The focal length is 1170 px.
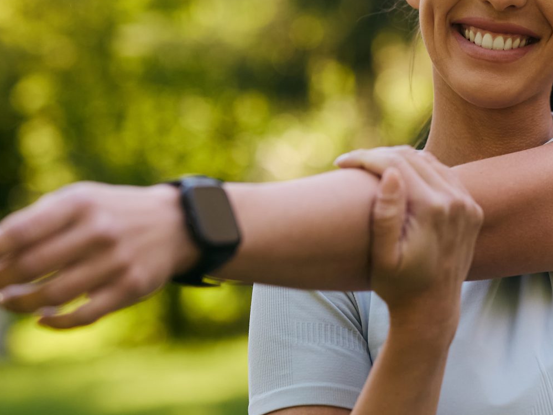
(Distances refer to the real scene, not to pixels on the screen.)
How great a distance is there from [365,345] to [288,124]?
23.1m

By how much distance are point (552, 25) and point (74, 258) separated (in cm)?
82

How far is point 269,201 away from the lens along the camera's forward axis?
1094mm

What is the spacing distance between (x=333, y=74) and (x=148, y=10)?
40.5 ft

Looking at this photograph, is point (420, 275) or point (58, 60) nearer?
point (420, 275)

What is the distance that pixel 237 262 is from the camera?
107 centimetres

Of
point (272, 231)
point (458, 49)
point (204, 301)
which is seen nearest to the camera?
point (272, 231)

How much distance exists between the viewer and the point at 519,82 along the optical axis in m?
1.56

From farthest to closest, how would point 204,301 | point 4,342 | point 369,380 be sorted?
1. point 204,301
2. point 4,342
3. point 369,380

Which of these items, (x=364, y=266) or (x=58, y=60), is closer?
(x=364, y=266)

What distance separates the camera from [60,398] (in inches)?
601

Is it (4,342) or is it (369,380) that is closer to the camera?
(369,380)

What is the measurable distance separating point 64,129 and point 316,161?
19.1 feet

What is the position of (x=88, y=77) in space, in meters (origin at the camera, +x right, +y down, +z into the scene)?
(-4.12, -2.87, 25.89)

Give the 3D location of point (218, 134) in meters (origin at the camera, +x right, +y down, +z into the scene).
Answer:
(-1.28, -1.62, 26.06)

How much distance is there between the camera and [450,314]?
123cm

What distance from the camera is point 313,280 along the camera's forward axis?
3.73 ft

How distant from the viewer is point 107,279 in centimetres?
97

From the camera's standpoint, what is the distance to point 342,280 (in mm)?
1161

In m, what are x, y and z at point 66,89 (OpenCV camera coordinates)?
(-4.61, -2.60, 25.89)

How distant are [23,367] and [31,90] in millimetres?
8879

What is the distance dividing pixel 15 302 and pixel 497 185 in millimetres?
612

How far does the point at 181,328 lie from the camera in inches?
1009
